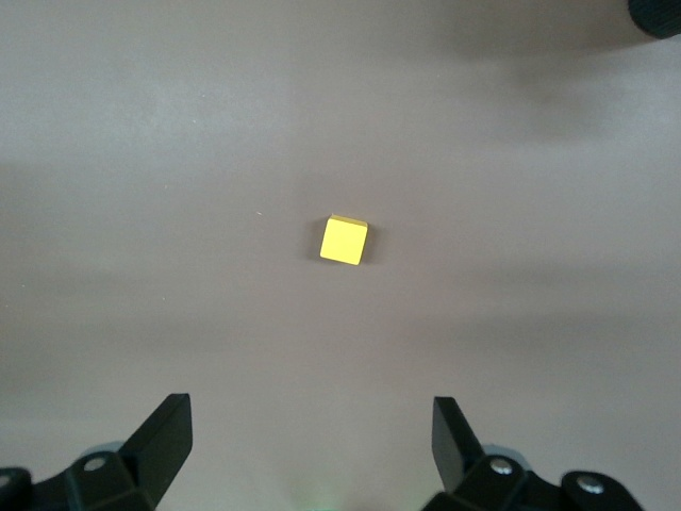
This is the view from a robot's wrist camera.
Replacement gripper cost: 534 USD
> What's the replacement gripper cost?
534 USD
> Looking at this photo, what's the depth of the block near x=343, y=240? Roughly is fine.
509 millimeters
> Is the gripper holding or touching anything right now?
No, the fingers are open and not touching any object.
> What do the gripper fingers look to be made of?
They look like black plastic or coated metal, with metal screws at the joints.
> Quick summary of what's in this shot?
A small yellow block sits on a plain grey surface, with two black gripper fingers at the bottom and part of a dark rounded object in the top right corner.
